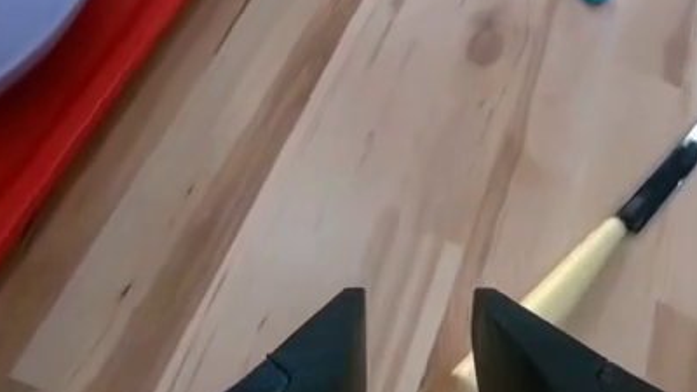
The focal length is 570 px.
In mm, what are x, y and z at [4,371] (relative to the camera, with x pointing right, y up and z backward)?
(-112, -57, -185)

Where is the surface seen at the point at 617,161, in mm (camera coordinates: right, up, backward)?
(133, 17, -274)

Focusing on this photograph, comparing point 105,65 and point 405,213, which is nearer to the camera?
point 105,65

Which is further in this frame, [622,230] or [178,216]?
[622,230]

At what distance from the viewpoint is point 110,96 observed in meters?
0.210

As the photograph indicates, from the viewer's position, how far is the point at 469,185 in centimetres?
25.0

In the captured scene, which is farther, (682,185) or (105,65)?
(682,185)

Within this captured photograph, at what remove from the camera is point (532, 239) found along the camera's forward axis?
246mm

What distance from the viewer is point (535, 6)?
0.992ft

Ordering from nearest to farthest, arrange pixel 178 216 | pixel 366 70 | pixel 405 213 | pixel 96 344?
pixel 96 344 < pixel 178 216 < pixel 405 213 < pixel 366 70

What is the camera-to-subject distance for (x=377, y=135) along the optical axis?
250 mm

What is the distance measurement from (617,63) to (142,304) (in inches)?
10.37

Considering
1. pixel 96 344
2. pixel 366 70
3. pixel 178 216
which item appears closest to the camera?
pixel 96 344

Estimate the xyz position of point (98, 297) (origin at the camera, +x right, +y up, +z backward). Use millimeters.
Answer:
(-87, -36, -200)

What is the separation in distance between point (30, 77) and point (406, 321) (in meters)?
0.173

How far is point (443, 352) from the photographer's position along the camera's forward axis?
21.7cm

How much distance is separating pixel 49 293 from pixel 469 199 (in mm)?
167

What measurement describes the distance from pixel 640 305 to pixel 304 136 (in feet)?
0.547

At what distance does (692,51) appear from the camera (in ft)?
1.041

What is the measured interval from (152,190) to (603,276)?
0.639ft

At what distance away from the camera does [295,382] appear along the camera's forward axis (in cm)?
6.8

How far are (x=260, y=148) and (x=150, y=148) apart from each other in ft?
0.139

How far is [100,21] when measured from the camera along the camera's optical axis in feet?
0.786
